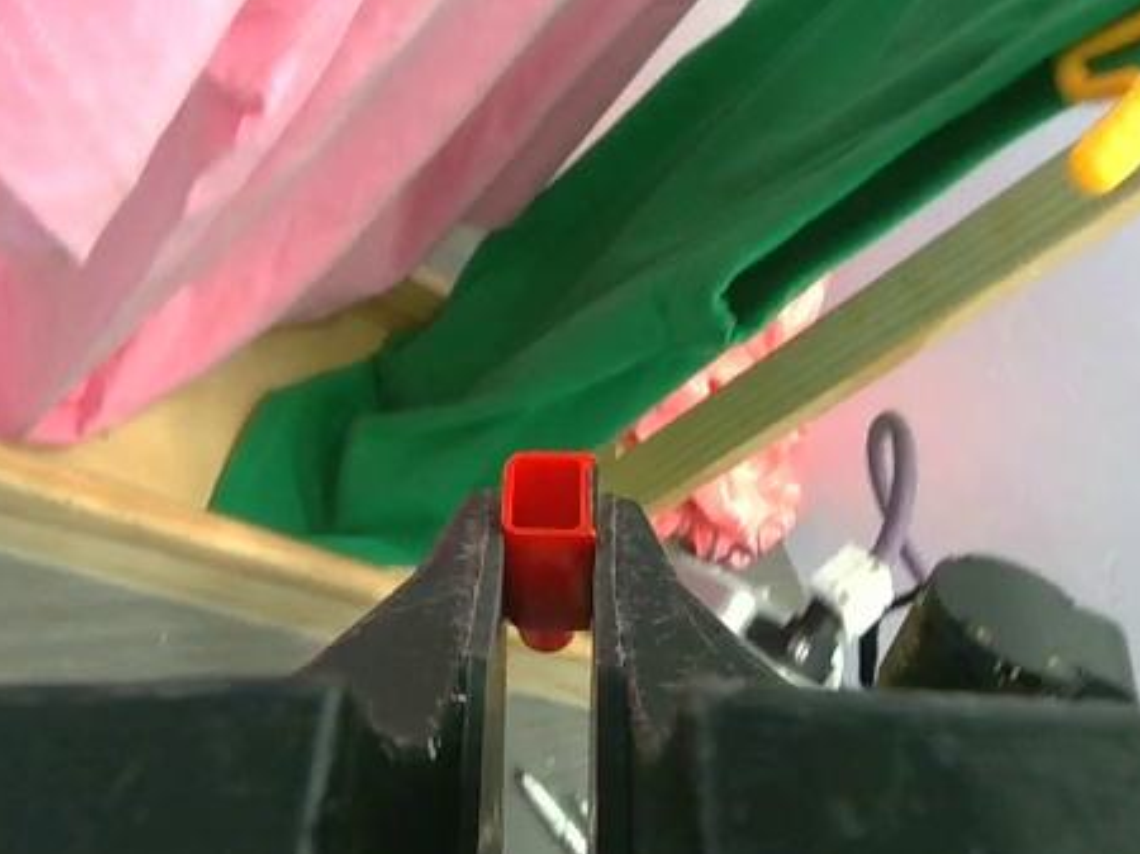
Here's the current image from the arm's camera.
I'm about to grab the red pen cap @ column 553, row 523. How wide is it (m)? 0.011
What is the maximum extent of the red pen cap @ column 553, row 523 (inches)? 1.0
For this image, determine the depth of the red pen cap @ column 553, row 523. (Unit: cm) 13.3
